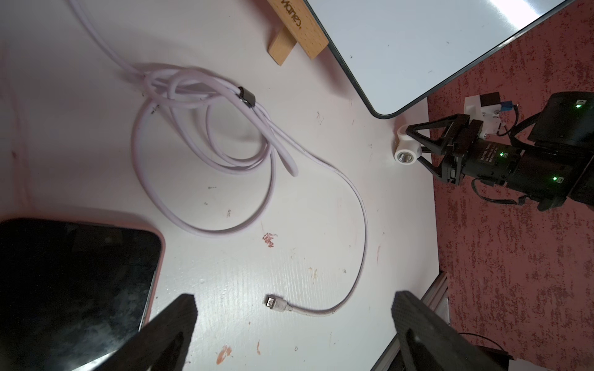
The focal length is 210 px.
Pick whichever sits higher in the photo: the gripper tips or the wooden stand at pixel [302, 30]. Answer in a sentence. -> The wooden stand at pixel [302, 30] is higher in the photo.
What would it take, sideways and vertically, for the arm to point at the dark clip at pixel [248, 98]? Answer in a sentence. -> Lining the jaws up with the dark clip at pixel [248, 98] requires a translation of 3.9 centimetres left and 6.9 centimetres up.
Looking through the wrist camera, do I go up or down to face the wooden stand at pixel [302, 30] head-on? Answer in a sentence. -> In image space, the end effector points at the wooden stand at pixel [302, 30] after moving up.
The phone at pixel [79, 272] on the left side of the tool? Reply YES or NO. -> YES
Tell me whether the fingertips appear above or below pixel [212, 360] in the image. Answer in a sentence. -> The fingertips appear above pixel [212, 360] in the image.
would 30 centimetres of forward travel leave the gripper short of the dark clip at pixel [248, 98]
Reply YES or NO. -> NO
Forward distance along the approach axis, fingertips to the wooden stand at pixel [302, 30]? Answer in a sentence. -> Moving straight along its axis, the tool tip reaches the level of the wooden stand at pixel [302, 30] after 15.0 centimetres.
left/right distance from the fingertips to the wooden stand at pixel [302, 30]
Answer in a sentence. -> Laterally, the wooden stand at pixel [302, 30] lies away from the gripper tips by 0.6 centimetres right.
